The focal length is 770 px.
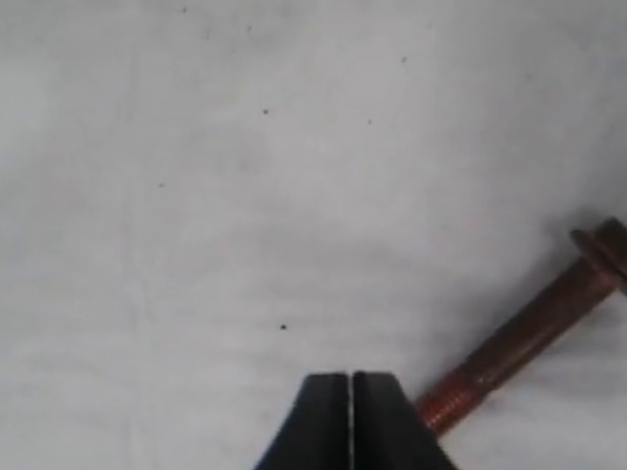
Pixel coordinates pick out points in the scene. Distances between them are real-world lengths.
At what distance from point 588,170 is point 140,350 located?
0.400 ft

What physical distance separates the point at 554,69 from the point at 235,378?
0.361 ft

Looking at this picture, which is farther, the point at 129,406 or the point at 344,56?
the point at 129,406

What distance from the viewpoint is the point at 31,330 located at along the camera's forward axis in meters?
0.212

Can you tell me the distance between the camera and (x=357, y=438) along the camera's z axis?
10.1cm

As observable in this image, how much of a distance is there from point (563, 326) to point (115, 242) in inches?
4.52

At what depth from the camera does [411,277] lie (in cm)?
18.8

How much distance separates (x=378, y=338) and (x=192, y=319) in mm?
49

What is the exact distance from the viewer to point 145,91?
19.9 cm

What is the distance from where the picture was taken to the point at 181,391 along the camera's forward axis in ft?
0.669

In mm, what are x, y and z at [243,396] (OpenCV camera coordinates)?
(-18, 42, 200)

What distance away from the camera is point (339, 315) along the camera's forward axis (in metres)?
0.193

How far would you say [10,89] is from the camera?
207 mm

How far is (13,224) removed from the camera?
8.27 inches

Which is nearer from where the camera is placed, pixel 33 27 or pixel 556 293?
pixel 556 293

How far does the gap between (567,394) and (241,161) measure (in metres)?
0.098

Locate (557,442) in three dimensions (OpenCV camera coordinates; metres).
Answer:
(0.058, 0.050, 0.183)

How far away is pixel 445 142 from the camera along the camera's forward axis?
0.184m

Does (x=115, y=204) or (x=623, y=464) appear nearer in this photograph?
(x=623, y=464)

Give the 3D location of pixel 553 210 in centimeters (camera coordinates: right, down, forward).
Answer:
(5.6, -0.6, 17.9)

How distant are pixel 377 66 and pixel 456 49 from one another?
0.019m
